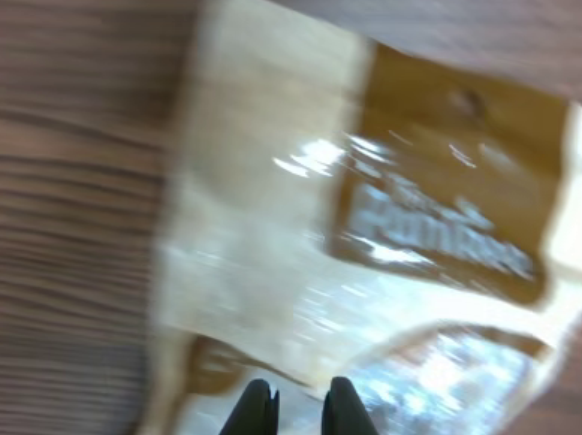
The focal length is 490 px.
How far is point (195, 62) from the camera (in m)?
0.140
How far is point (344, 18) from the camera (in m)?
0.140
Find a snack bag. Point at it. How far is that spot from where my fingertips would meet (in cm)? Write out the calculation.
Where the fingertips would meet: at (290, 405), depth ≈ 9.5 cm
Snack bag: at (418, 210), depth ≈ 14.9 cm
Ahead = object depth - fingertip depth = 14.9 - 9.5 = 5.4 cm
Right of the fingertips ≈ 3.8 cm
Down from the fingertips ≈ -4.1 cm
Straight-line distance = sqrt(ahead^2 + right^2 + down^2) = sqrt(5.4^2 + 3.8^2 + (-4.1)^2) = 7.8 cm
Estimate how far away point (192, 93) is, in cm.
14.2
